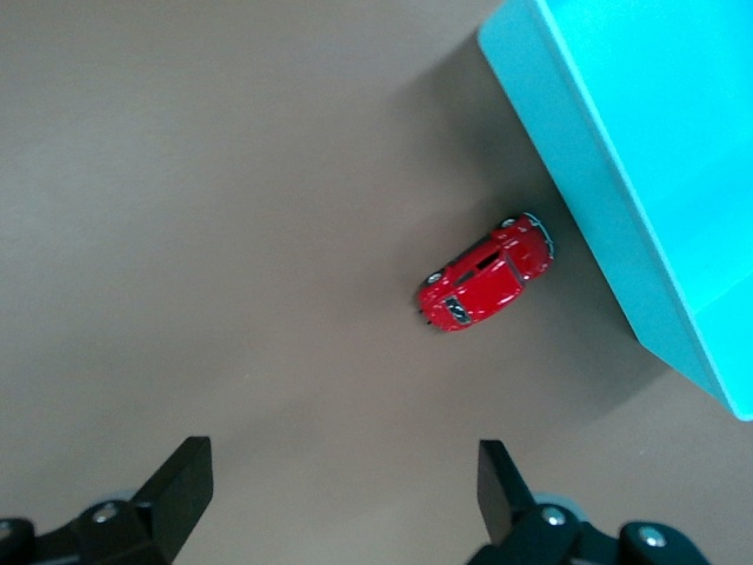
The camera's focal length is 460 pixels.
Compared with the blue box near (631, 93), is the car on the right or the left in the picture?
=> left
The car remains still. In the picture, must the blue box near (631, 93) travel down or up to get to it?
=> down
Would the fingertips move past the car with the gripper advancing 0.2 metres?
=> yes
